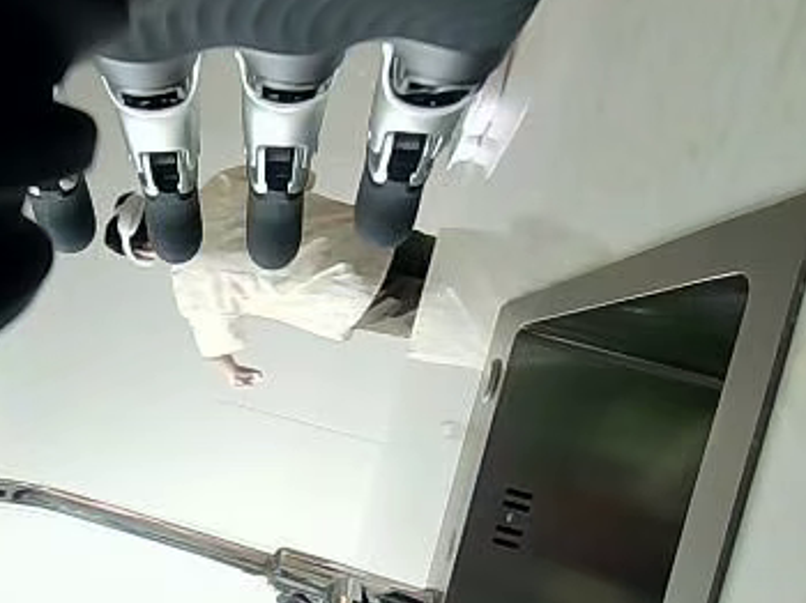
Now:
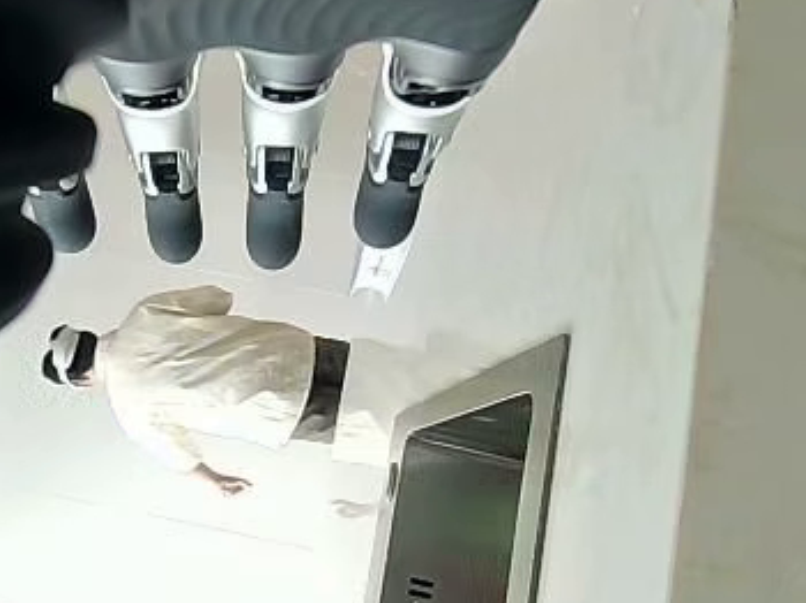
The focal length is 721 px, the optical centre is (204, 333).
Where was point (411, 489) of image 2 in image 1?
[516, 392]
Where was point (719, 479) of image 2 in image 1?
out of view
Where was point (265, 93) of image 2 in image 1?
on the gripper
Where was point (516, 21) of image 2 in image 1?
on the gripper
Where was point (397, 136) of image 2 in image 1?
on the gripper
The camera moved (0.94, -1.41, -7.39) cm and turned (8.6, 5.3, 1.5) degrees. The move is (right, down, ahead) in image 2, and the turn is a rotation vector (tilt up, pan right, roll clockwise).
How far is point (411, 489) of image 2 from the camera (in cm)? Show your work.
In image 1: (516, 392)
Lens distortion: small
Without the rotation = (516, 392) rotated by (-8.6, -5.3, -1.5) degrees = (448, 492)
Disparity in x = 448 − 411 = 37 px
Pixels from centre = 448 − 204 = 244 px
Depth = (focal length × move right − pixels from centre × move ahead) ÷ disparity = (721 × 0.94 − 244 × (-7.39)) ÷ 37 = (677.74 − (-1803.16)) ÷ 37 = 2480.9 ÷ 37 = 67.1 cm
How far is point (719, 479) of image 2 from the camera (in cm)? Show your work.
In image 1: out of view, so can't triangulate
Depth ≈ 21.5 cm
